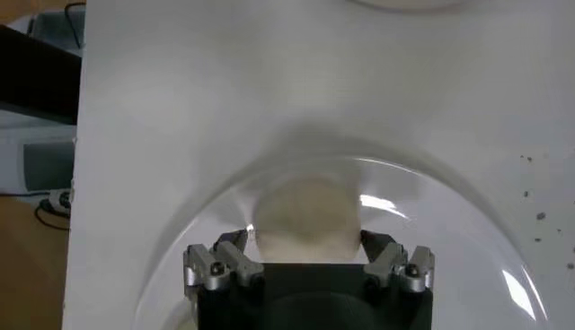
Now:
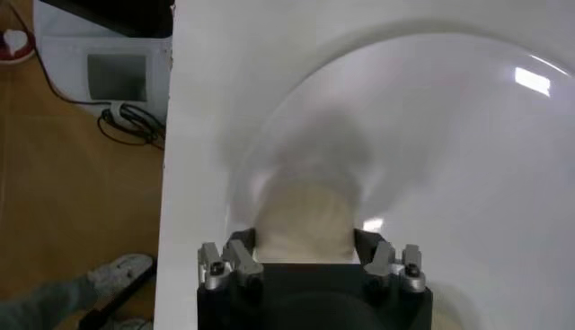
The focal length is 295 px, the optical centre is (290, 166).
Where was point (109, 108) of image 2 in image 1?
[47, 197]
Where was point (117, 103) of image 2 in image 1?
[56, 192]
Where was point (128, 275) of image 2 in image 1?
out of view
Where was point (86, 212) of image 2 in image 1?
[23, 312]
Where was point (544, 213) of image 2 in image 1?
[450, 306]
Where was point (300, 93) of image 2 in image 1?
[196, 220]
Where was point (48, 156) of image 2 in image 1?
out of view
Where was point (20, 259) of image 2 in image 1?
out of view
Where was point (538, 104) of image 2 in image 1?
[422, 205]
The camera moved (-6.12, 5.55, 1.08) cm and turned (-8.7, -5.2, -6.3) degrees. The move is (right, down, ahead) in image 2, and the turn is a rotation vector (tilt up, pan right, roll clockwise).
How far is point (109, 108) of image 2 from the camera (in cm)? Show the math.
Match in image 1: (47, 197)
Lens distortion: small
Without the rotation = (47, 197) rotated by (8.7, 5.2, 6.3) degrees = (89, 128)
Disparity in x = 89 - 109 = -20 px
Pixels from centre = 89 - 290 = -201 px
Depth = (focal length * move right - pixels from centre * move ahead) / disparity = (295 * (-6.12) - (-201) * 1.08) / (-20) = (-1805.4 - (-217.08)) / (-20) = -1588.32 / (-20) = 79.4 cm
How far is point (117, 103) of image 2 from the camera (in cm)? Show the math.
Match in image 1: (56, 192)
Lens distortion: small
Without the rotation = (56, 192) rotated by (8.7, 5.2, 6.3) degrees = (97, 124)
Disparity in y = 124 - 103 = 21 px
Pixels from centre = 124 - 166 = -42 px
Depth = (focal length * move down - pixels from centre * move ahead) / disparity = (295 * 5.55 - (-42) * 1.08) / 21 = (1637.25 - (-45.36)) / 21 = 1682.61 / 21 = 80.1 cm
